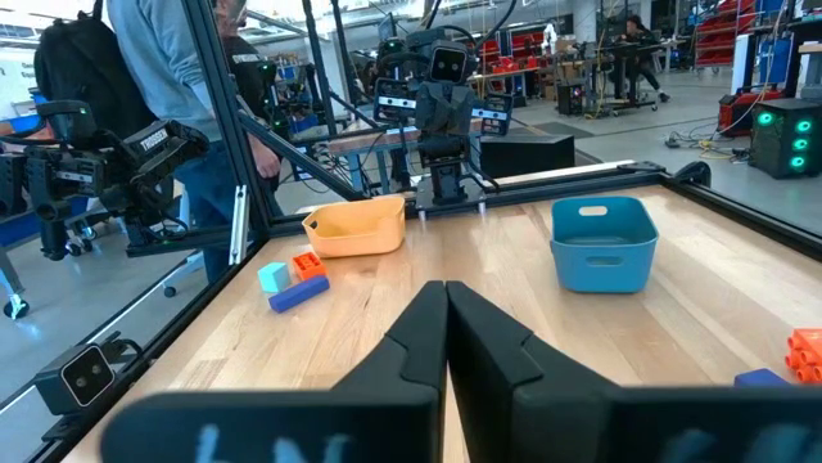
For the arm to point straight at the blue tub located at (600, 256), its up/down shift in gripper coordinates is 4.5 inches down.
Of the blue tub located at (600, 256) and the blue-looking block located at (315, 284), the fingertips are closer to the blue tub.
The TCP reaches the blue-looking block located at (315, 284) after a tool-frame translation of 5.2 inches to the left, 7.9 inches down and 14.9 inches forward.
